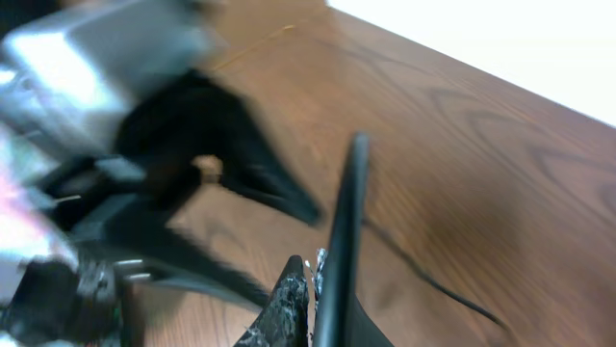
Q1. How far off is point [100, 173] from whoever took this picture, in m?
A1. approx. 0.128 meters

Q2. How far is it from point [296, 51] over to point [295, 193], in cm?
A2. approx. 73.4 centimeters

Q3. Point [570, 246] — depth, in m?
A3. approx. 0.361 meters

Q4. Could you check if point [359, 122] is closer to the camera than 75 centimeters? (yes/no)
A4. yes

